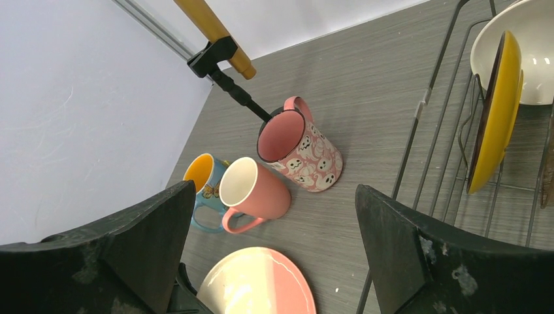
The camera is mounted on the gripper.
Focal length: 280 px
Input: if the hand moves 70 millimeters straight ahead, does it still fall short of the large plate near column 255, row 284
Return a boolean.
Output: false
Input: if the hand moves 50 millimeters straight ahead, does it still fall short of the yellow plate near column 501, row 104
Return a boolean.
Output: true
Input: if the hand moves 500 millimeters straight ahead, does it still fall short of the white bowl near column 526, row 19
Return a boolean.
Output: false
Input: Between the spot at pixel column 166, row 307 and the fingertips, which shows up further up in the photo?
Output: the fingertips
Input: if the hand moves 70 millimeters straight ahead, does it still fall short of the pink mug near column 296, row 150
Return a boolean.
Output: true
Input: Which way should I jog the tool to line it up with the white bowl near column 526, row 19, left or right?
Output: right
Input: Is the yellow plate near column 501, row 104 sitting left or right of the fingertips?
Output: right
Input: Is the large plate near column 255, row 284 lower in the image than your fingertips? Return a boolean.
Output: true
